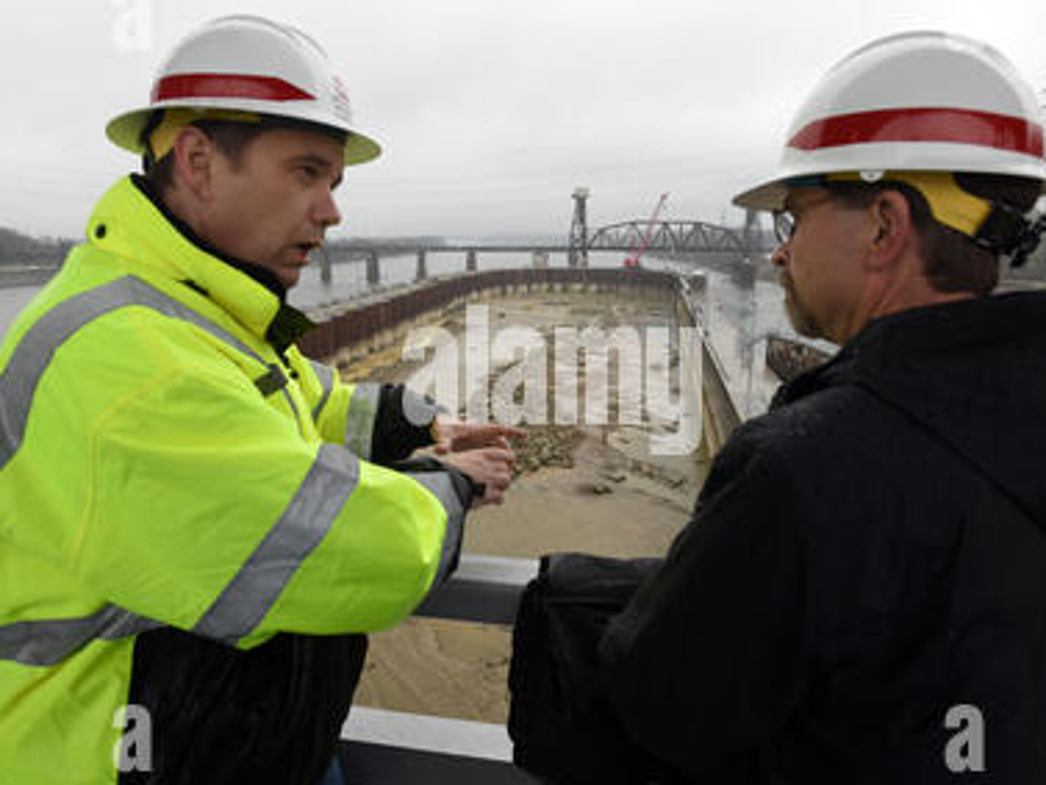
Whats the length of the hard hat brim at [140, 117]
31.3 cm
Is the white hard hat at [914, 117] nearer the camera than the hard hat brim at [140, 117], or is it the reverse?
the white hard hat
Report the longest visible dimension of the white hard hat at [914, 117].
27.0 cm
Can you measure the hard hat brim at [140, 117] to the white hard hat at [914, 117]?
78.0 cm
